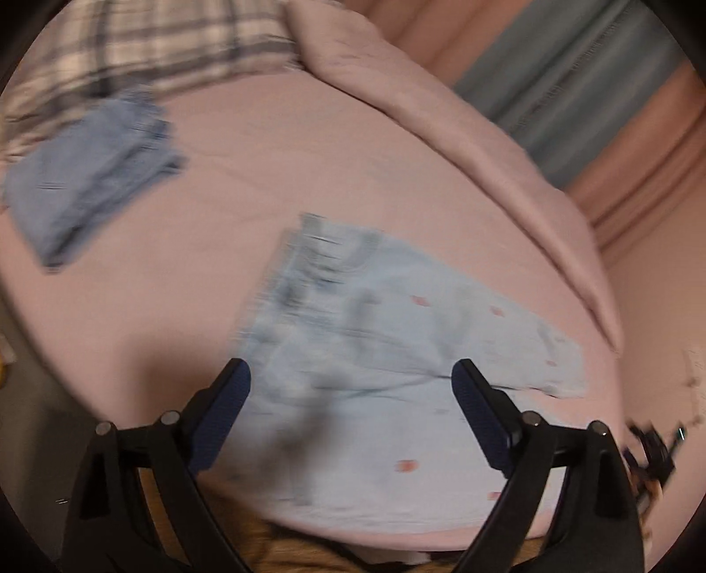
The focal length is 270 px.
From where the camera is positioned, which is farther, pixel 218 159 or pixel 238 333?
pixel 218 159

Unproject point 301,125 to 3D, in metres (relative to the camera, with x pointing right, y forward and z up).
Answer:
(-0.087, 0.397, 0.283)

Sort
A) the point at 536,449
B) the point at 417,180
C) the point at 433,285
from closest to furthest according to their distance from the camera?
the point at 536,449 < the point at 433,285 < the point at 417,180

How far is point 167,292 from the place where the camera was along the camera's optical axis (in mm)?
192

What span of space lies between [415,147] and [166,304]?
57.7 centimetres

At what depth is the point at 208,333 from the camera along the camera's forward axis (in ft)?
0.644

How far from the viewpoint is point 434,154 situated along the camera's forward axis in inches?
22.92

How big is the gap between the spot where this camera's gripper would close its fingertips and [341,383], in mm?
107

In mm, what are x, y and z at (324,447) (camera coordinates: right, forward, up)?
(-23, 193, -127)

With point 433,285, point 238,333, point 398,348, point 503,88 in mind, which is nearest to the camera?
point 238,333

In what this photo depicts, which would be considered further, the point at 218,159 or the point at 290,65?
the point at 290,65

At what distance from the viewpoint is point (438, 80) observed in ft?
2.853

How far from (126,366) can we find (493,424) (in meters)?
0.235

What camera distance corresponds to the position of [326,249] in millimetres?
290

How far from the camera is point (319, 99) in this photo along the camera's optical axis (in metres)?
0.476

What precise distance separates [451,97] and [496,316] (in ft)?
2.978

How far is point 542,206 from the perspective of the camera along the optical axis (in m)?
0.709

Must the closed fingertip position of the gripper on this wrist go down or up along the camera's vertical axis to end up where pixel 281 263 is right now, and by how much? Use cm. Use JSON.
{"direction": "up", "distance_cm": 6.2}

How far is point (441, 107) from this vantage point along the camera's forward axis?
0.634 m

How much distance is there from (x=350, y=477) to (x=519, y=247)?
1.994 feet

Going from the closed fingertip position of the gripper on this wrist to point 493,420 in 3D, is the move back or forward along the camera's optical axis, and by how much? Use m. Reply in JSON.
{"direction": "back", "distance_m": 0.060}

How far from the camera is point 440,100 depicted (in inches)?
27.14

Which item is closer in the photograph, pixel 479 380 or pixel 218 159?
pixel 479 380

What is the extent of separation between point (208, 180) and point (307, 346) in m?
0.219

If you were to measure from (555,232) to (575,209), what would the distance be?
736 mm

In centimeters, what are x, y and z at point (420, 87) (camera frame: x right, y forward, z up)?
(21.8, 66.4, 65.0)

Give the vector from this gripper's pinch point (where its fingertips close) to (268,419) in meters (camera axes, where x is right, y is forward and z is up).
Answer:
(-0.065, 0.056, -0.065)
